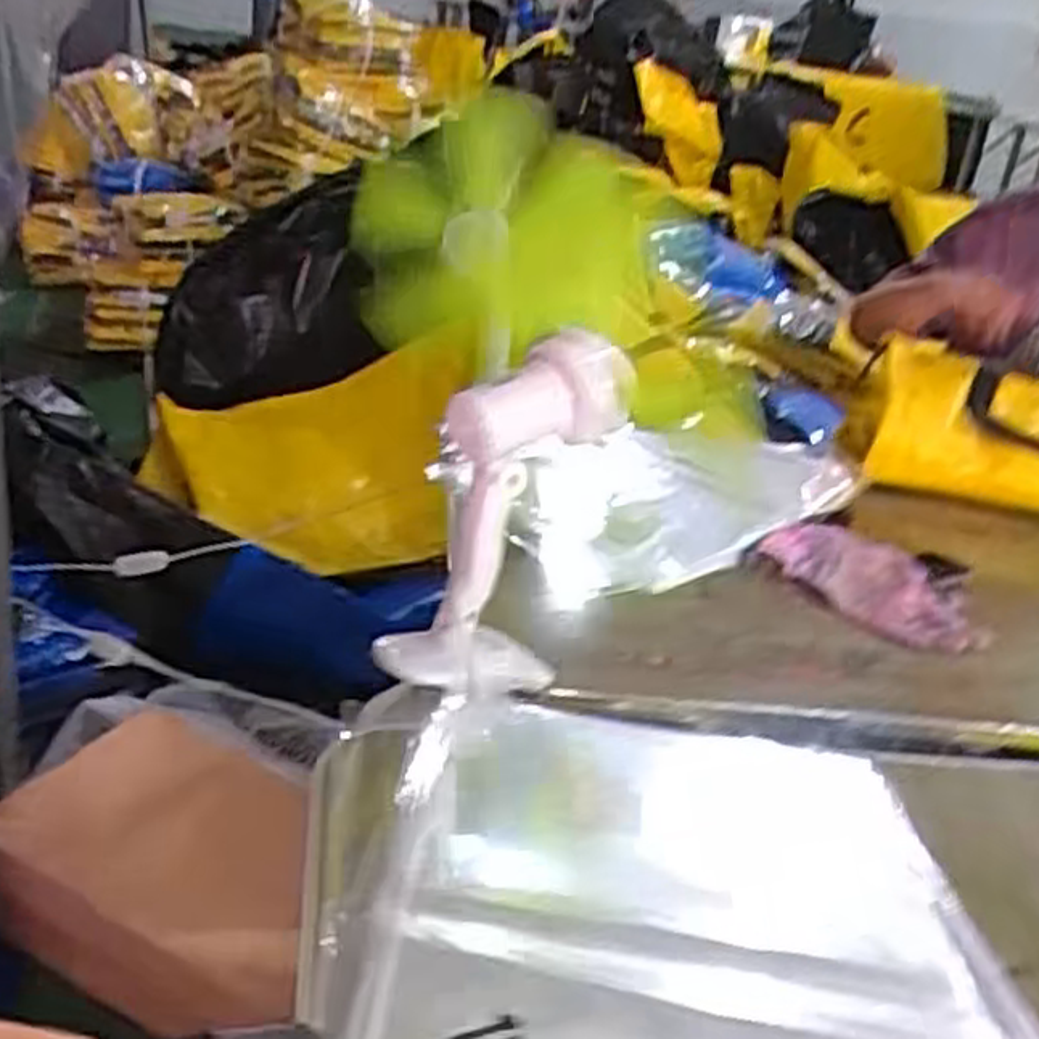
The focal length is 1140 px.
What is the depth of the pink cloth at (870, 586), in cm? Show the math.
Edges: (770, 534), (986, 643)
Actual span: about 21.8 cm
Span in pixels = sqrt((986 - 770)^2 + (643 - 534)^2) = 242 px
Distance from the camera = focal length * actual span / span in pixels = 1140 * 21.8 / 242 = 102.7 cm
